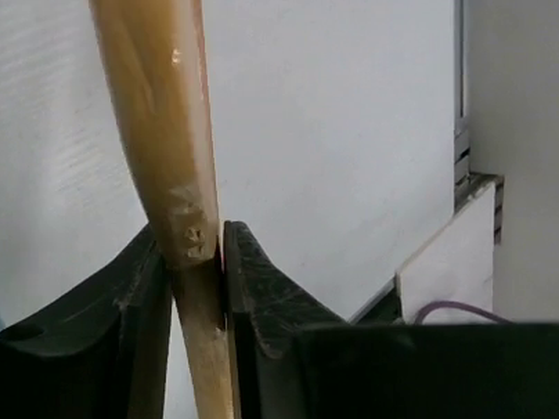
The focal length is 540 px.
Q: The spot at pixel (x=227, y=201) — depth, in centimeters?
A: 32.3cm
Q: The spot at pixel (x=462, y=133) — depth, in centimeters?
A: 57.3cm
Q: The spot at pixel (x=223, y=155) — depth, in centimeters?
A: 31.1cm
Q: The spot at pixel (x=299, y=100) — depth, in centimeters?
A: 34.8cm
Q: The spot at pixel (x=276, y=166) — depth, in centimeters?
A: 34.7cm
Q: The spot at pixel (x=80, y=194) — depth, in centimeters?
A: 24.8cm
